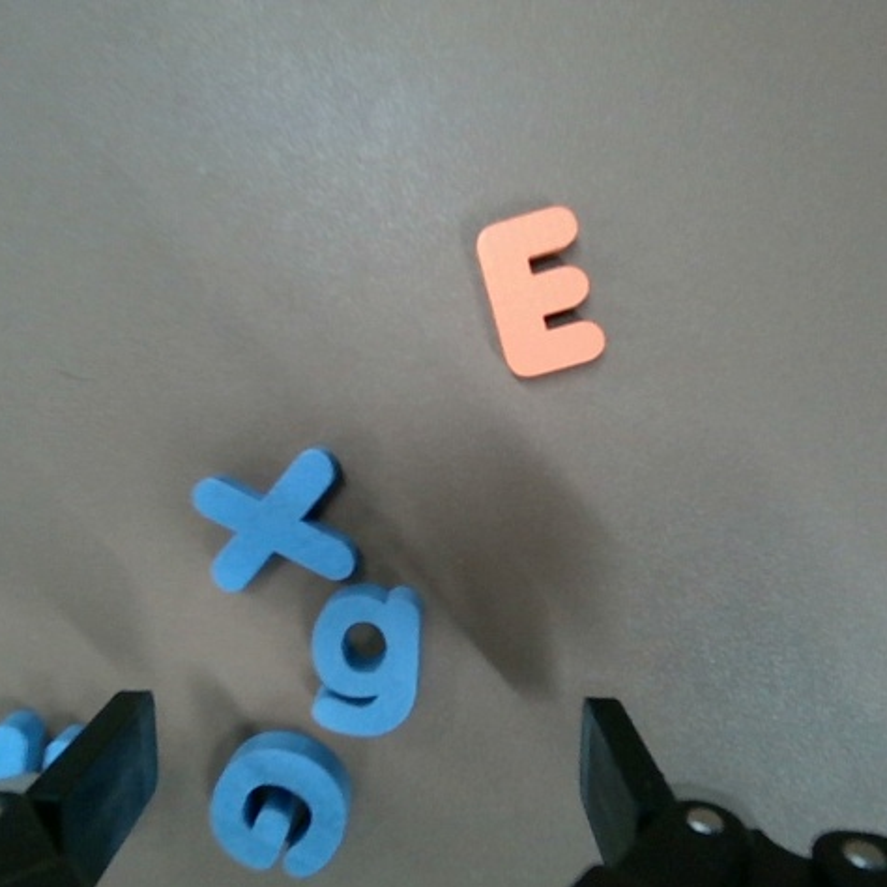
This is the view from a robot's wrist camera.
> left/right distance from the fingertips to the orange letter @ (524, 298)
Right by 3.3 cm.
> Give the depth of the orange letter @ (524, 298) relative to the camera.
14.8 cm.
